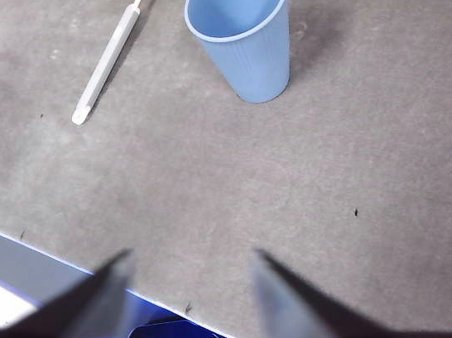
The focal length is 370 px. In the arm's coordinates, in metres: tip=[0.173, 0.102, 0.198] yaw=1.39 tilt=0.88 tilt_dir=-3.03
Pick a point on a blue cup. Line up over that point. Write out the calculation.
Blue cup: pixel (257, 30)
Going straight down, the gripper lands at: (270, 319)
Gap right in the picture ≈ 0.023 m (measured in the arm's xy plane; from this camera angle, the point appears left of the landing spot)
Gap up in the picture ≈ 0.184 m
Picture right, in the arm's axes = (cos(yaw), sin(yaw)) = (cos(1.39), sin(1.39)) = (0.180, 0.984)
Picture up, in the arm's axes = (-sin(yaw), cos(yaw)) = (-0.984, 0.180)
Move = gap right * picture right + gap up * picture up = 0.023 * (0.180, 0.984) + 0.184 * (-0.984, 0.180) = (-0.177, 0.056) m
Target = tip + move = (0.173, 0.102) + (-0.177, 0.056) = (-0.004, 0.158) m
Distance to move = sqrt((-0.177)^2 + 0.056^2) = 0.186 m
Lined up before the move (within 0.02 m)? 0.186 >= 0.02, so no
